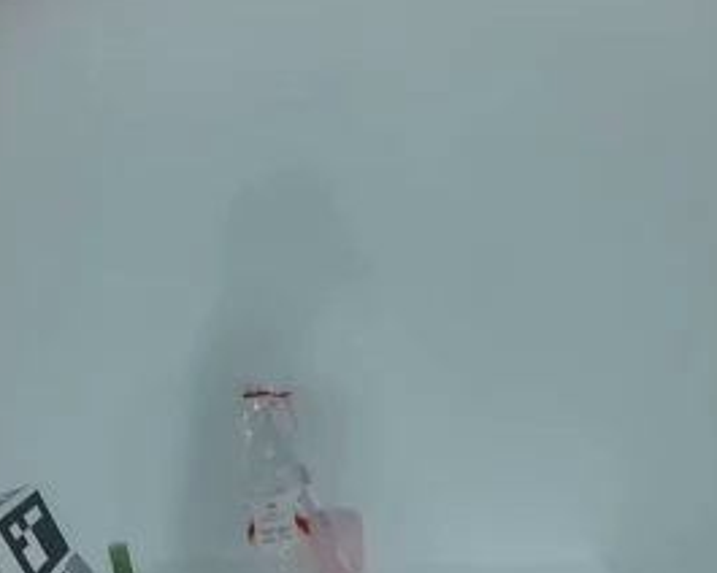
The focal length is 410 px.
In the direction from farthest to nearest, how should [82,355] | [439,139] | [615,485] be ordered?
[82,355] > [439,139] > [615,485]

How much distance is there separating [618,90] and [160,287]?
0.73 meters

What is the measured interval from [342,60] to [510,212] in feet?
1.10

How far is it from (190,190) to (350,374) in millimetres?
395

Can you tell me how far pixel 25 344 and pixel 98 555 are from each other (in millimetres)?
473

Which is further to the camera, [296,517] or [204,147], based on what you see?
[204,147]

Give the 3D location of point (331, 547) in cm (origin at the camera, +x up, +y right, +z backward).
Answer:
(-34.4, -3.1, -46.7)

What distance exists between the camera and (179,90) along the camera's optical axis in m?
0.69

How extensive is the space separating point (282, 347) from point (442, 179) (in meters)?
0.31

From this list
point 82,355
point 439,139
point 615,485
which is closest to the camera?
point 615,485

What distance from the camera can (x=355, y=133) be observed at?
595 millimetres

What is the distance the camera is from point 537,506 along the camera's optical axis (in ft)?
1.49

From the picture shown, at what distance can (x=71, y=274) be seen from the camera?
0.69 m

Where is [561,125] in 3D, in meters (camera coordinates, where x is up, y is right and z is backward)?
(0.221, 0.264, -0.532)

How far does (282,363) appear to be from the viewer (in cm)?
56.3

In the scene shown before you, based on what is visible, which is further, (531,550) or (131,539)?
(131,539)

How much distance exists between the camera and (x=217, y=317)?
599 millimetres

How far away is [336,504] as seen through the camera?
0.51 meters

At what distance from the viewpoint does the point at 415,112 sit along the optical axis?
58.0 cm

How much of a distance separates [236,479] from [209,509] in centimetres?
7.7

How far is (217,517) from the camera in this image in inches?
21.47

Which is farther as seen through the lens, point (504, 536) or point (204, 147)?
point (204, 147)

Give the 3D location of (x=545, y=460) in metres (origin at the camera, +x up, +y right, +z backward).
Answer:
(-0.207, 0.242, -0.463)
